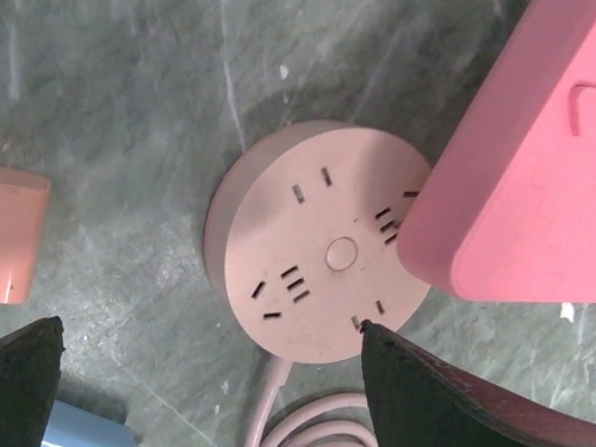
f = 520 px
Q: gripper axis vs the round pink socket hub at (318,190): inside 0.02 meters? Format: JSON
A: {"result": false}
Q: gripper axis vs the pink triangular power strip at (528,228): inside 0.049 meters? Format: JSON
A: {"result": false}
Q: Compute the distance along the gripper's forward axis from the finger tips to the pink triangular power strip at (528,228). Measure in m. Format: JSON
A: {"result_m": 0.037}
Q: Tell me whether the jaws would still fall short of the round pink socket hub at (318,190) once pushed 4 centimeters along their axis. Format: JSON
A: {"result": true}
